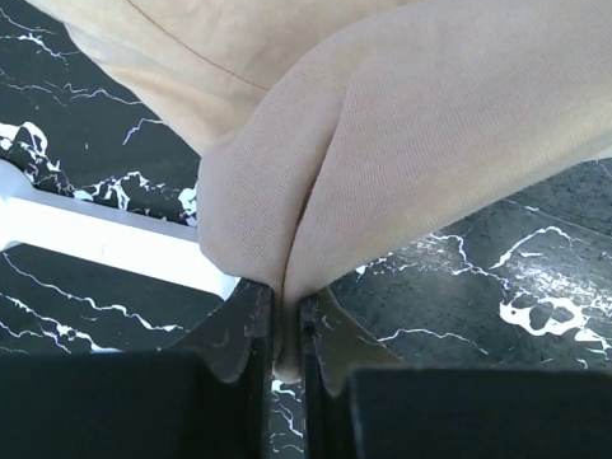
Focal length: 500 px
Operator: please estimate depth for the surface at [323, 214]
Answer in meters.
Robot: It's about 0.134 m away.
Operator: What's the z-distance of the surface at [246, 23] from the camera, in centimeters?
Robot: The camera is 22.6 cm from the surface at [246, 23].
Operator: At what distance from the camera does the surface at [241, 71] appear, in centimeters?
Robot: It's about 22.5 cm away.
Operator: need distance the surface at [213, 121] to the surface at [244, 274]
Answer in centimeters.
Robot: Roughly 12.3 cm.
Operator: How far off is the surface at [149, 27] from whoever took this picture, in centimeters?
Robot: I'd estimate 22.6 cm.
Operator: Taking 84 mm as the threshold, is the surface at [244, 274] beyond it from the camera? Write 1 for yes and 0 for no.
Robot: 1
